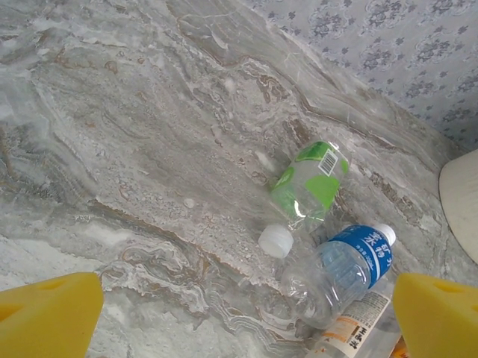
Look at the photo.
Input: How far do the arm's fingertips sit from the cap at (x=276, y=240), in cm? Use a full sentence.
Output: The distance separating the cap at (x=276, y=240) from the fingertips is 19.6 centimetres.
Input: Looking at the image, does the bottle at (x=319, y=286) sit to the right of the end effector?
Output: yes
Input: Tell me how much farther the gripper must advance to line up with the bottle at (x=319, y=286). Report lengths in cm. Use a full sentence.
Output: Ignoring sideways offset, the bottle at (x=319, y=286) is ahead of the fingertips along the gripper's pointing direction by 17.6 centimetres.
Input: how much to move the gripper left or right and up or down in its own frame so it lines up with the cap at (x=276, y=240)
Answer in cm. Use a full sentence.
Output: To line the gripper up with the cap at (x=276, y=240) in its own frame, it should move 3.0 centimetres right and 10.5 centimetres down.
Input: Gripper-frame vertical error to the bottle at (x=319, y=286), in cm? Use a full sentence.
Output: The TCP, moving up or down in the gripper's frame to center on the bottle at (x=319, y=286), needs to go 17.8 centimetres down.
